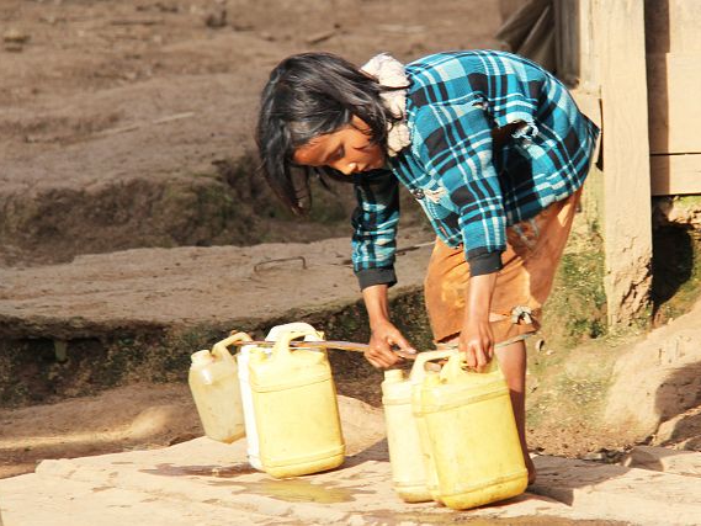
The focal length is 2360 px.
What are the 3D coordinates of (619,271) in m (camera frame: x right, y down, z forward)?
(1.17, 0.04, 10.27)

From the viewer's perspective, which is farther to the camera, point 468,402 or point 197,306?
point 197,306

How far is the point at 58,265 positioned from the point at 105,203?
66.6 inches

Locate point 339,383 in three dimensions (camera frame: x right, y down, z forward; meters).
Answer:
(-0.05, 0.58, 11.27)

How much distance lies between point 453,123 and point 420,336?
18.2ft

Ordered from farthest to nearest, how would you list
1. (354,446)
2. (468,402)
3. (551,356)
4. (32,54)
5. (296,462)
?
(32,54)
(551,356)
(354,446)
(296,462)
(468,402)

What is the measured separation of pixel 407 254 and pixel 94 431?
9.98ft

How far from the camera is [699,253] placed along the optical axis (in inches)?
420

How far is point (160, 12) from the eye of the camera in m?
27.1

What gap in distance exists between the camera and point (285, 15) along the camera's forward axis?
91.5ft

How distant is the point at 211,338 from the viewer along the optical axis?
1132 centimetres

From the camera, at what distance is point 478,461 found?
6.18m

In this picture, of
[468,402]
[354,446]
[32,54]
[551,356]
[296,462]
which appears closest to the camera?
[468,402]

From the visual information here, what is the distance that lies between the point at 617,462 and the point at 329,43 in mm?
16388

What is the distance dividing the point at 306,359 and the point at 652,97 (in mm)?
3397

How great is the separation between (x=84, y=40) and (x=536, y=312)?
18.1 metres

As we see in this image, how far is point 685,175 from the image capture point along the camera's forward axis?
10.3 m

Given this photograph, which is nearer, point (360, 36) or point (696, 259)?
point (696, 259)

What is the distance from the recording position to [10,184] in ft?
50.6

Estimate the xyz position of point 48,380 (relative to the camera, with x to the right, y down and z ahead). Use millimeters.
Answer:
(-1492, 579, 11687)

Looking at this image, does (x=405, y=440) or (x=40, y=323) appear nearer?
(x=405, y=440)

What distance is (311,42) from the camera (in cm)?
2522

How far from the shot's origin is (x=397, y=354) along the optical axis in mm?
6708
